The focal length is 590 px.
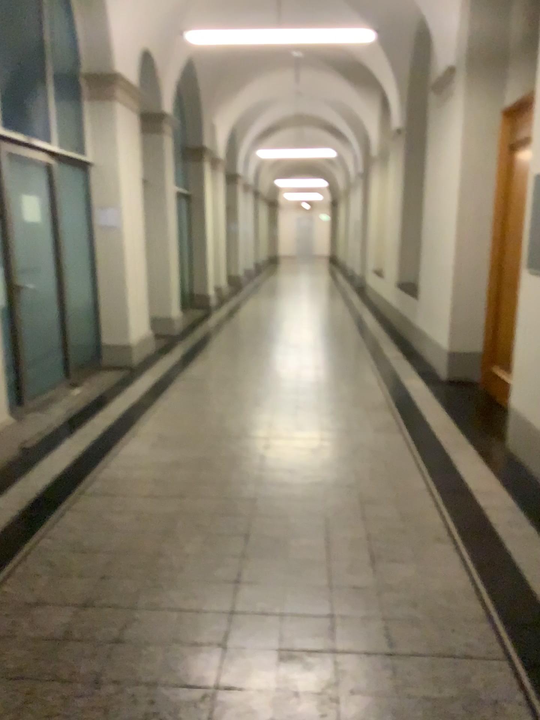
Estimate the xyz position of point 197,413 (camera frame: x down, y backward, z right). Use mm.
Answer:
(490, -4742, -575)

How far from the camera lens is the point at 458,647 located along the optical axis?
2156mm

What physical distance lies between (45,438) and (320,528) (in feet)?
7.51

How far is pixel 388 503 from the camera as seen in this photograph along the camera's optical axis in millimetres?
3264

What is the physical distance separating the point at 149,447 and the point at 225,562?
1548 mm

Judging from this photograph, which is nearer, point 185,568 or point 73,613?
point 73,613

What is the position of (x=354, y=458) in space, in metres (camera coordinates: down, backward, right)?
(0.70, -3.89, 0.56)

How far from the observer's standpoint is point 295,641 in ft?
7.13

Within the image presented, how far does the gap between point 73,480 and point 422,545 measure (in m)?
2.04

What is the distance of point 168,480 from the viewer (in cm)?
356

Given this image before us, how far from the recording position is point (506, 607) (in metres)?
2.38

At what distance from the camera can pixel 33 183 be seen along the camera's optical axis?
4969 millimetres

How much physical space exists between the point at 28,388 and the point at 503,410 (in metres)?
3.77

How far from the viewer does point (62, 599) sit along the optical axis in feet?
7.99

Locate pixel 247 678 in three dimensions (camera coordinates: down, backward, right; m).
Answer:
(1.10, -2.00, -0.07)

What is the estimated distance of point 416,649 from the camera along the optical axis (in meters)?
2.14

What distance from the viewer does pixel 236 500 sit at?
10.8ft

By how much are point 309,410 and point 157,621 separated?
2.69 meters

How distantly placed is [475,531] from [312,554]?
87 centimetres
